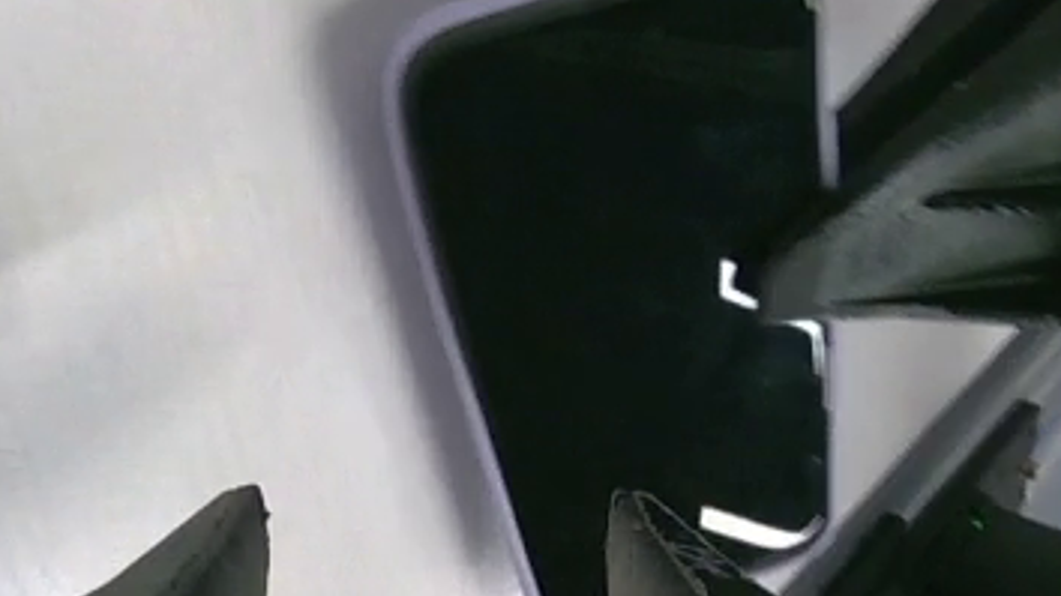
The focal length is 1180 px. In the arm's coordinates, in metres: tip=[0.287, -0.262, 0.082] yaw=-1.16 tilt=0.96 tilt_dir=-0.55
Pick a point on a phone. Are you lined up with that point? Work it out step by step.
Phone: pixel (603, 124)
Spot straight below the gripper: (147, 395)
Gap right in the image: about 0.068 m
Gap up in the image: about 0.038 m
Image right, in the arm's axes = (cos(yaw), sin(yaw)) = (cos(-1.16), sin(-1.16)) = (0.399, -0.917)
Image up, in the arm's axes = (-sin(yaw), cos(yaw)) = (0.917, 0.399)
Move = gap right * image right + gap up * image up = 0.068 * (0.399, -0.917) + 0.038 * (0.917, 0.399) = (0.062, -0.047) m
New position = tip + move = (0.287, -0.262) + (0.062, -0.047) = (0.349, -0.309) m
Length of the move = sqrt(0.062^2 + (-0.047)^2) = 0.078 m
Lined up (within 0.02 m)? 0.078 >= 0.02, so no
